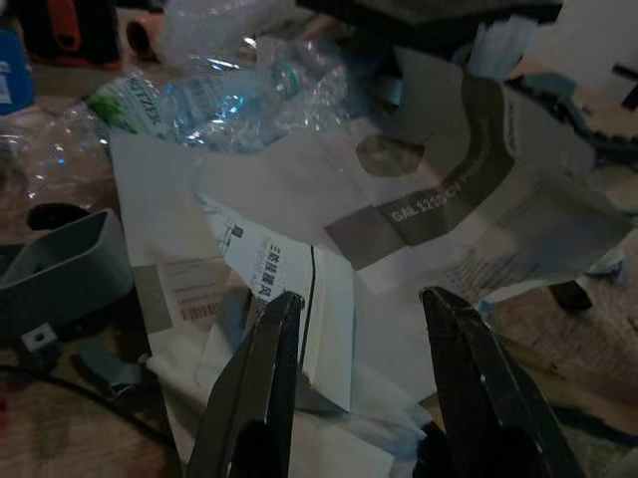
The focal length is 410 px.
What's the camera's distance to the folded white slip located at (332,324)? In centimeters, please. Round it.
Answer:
Roughly 18 cm.
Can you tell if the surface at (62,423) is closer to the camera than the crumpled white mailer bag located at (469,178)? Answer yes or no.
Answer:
Yes.
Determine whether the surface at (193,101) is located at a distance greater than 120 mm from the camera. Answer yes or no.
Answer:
Yes.
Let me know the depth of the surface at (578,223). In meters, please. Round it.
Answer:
Roughly 0.20 m.
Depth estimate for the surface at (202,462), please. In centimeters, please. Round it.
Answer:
Roughly 6 cm.
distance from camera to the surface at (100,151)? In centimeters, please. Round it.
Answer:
Roughly 25 cm.
